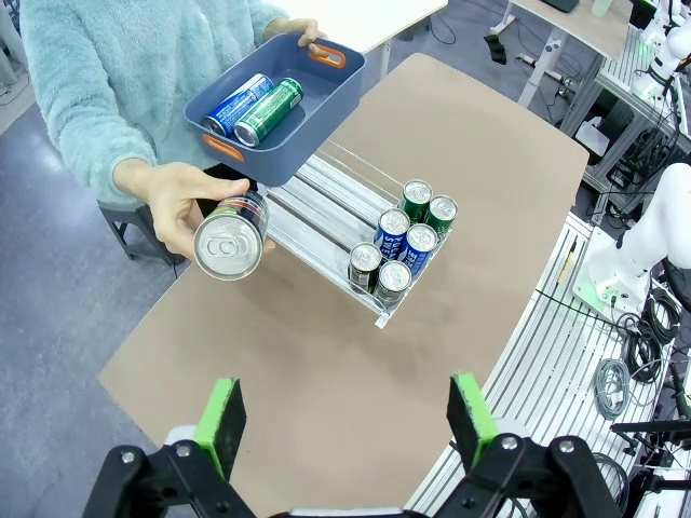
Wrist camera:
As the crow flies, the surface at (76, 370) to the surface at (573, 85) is 3.60 metres.
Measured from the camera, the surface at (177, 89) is 0.60 metres away.
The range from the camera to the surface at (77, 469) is 1.24 metres.
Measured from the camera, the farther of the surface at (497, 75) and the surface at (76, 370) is the surface at (497, 75).
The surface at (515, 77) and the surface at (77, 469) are 3.49 metres apart.
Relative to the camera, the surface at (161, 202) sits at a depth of 0.39 metres.
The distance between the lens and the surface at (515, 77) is 2.40 metres.
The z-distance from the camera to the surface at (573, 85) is 2.37 metres.
